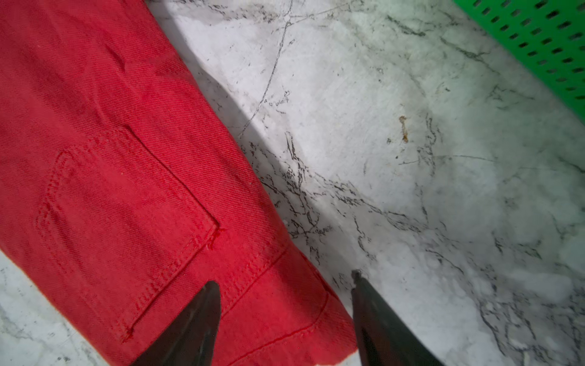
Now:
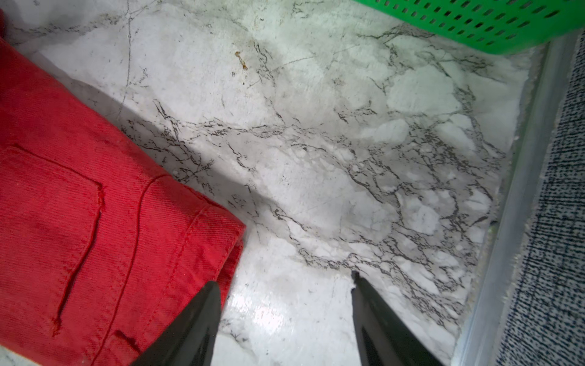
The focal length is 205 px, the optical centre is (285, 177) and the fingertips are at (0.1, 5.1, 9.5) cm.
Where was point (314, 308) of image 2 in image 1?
out of view
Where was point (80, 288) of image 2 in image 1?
[161, 309]
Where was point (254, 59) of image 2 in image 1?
[421, 133]
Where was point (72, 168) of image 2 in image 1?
[187, 186]
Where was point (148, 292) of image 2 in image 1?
[230, 346]
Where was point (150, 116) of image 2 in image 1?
[276, 149]
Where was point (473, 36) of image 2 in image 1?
out of view
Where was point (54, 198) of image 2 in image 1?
[156, 204]
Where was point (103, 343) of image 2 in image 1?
out of view
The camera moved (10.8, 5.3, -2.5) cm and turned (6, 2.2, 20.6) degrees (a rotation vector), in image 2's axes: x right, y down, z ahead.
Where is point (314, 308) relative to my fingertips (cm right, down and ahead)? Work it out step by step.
Same point in image 1: out of view, so can't triangulate
Estimated depth ≈ 17.0 cm
Right of the camera ≈ 2.4 cm
Down from the camera ≈ 10.2 cm
Offset = (right, down, depth) − fingertips = (2.4, 10.2, 17.0) − (0.1, 5.1, 9.5) = (2.3, 5.1, 7.5) cm
Would the fingertips close on that exact spot? no
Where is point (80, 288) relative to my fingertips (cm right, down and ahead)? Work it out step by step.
Same point in image 1: (161, 309)
Lens distortion: small
With the camera's turn undone = (161, 309) rotated by (-6, -2.2, -20.6) degrees = (203, 387)
Shift in x = 203 − 80 = 123 px
Pixels from centre = 203 − 285 = -82 px
Depth = (focal length × move right − pixels from centre × move ahead) ÷ shift = (205 × 10.8 − (-82) × (-2.5)) ÷ 123 = (2214 − 205) ÷ 123 = 2009 ÷ 123 = 16.3 cm
Right of the camera ≈ -16.3 cm
Down from the camera ≈ 8.3 cm
Offset = (right, down, depth) − fingertips = (-16.3, 8.3, 16.3) − (0.1, 5.1, 9.5) = (-16.4, 3.2, 6.8) cm
Would the fingertips close on that exact spot? no
